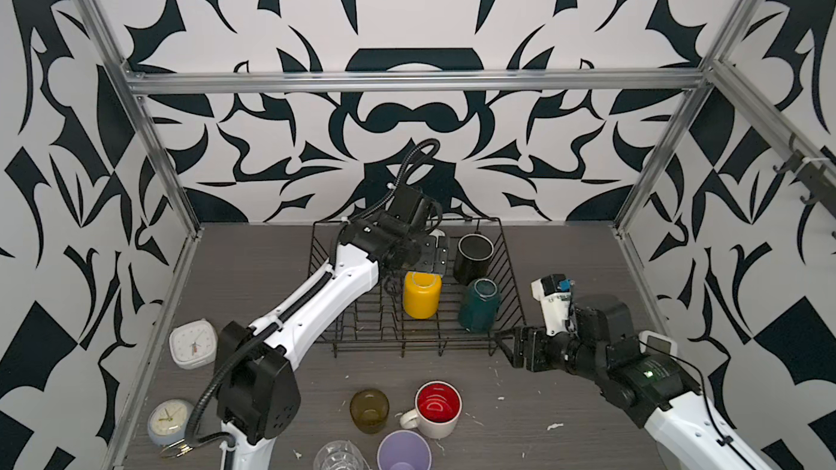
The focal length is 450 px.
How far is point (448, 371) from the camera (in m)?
0.957
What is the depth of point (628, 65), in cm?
94.6
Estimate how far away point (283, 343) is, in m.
0.512
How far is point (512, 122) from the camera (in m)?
1.054
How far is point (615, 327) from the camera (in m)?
0.572
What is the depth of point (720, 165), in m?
0.921
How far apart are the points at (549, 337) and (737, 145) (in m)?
0.584
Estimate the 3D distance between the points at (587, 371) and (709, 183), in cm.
62.8
